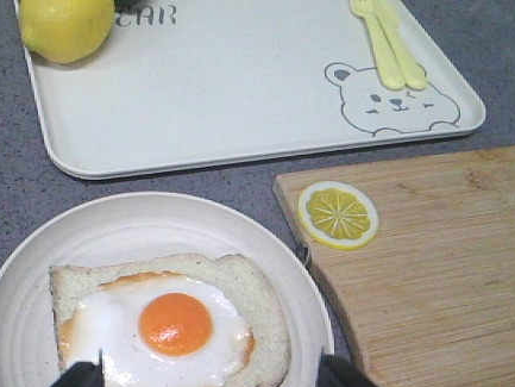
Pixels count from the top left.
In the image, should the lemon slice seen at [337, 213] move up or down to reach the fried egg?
down

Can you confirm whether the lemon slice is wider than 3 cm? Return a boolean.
true

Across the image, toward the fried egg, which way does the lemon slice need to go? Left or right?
left

